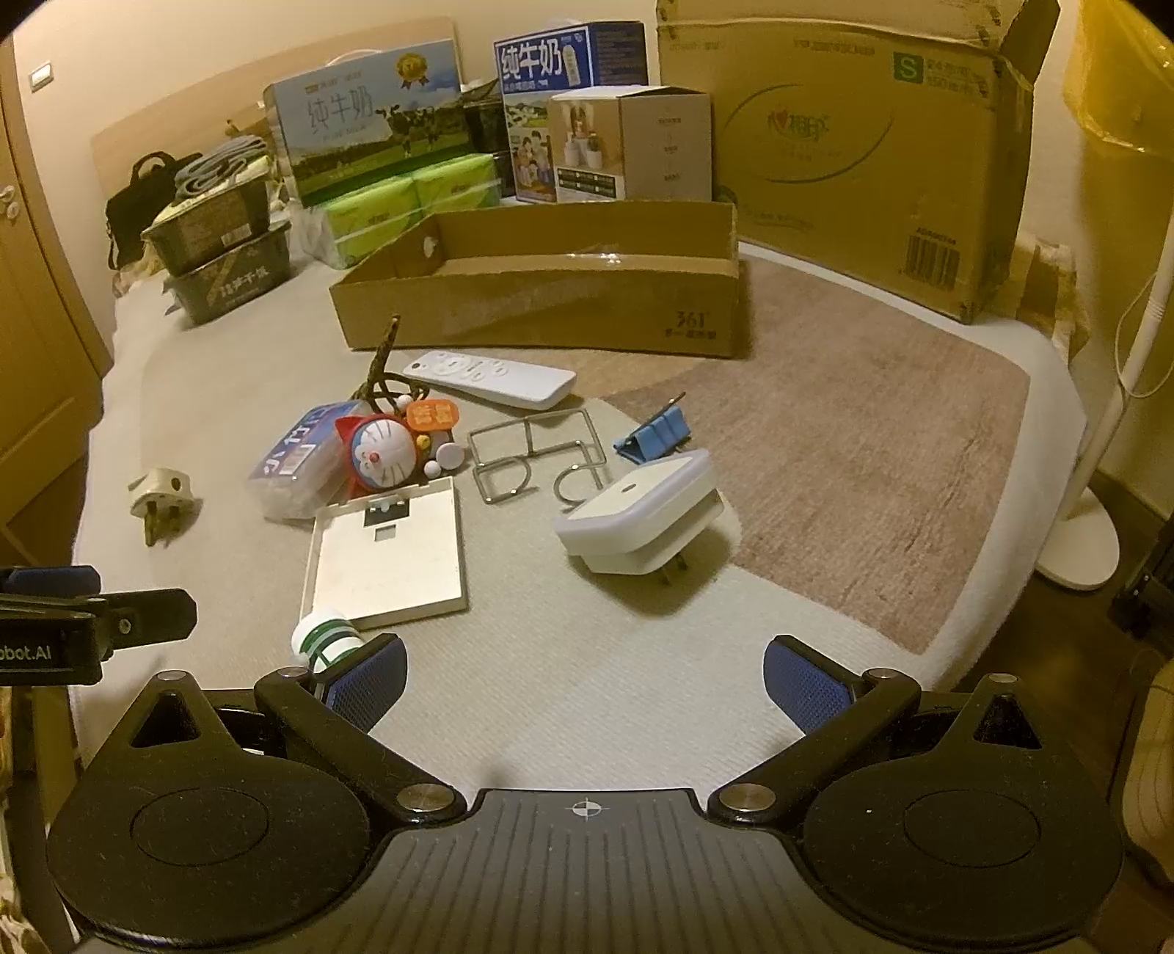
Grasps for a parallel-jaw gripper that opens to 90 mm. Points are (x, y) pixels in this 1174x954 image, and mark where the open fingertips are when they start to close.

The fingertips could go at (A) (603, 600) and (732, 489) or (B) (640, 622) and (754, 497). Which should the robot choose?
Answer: A

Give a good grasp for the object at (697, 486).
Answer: [[617, 593], [639, 461]]

